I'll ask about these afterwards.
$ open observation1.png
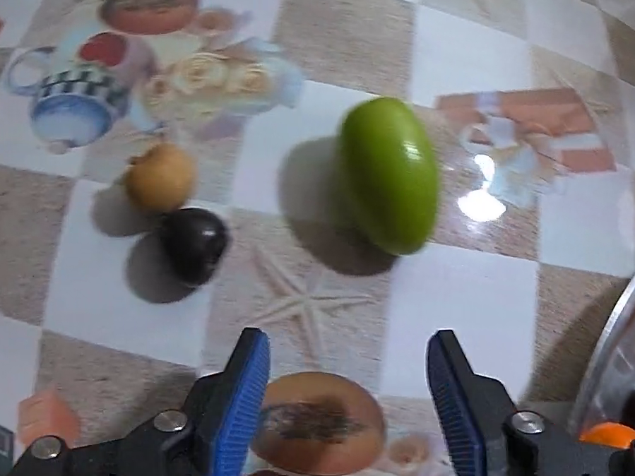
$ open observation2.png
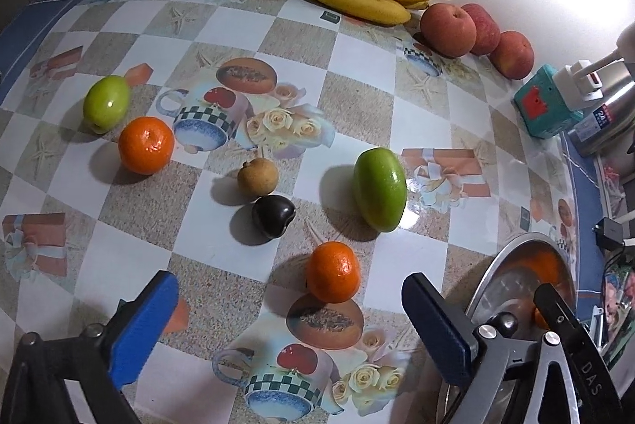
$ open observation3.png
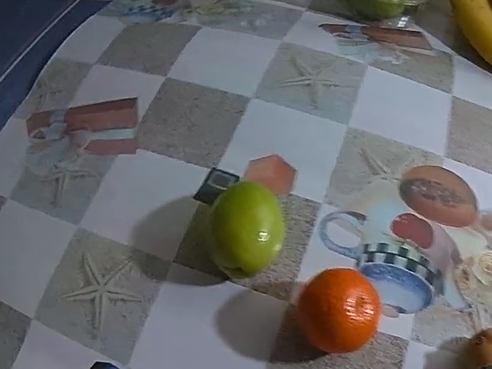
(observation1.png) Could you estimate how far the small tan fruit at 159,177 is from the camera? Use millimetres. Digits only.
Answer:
138
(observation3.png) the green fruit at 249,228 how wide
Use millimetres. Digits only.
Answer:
37
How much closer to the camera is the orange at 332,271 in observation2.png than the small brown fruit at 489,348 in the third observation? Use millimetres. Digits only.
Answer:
40
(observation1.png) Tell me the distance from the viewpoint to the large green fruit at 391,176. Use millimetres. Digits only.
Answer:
142
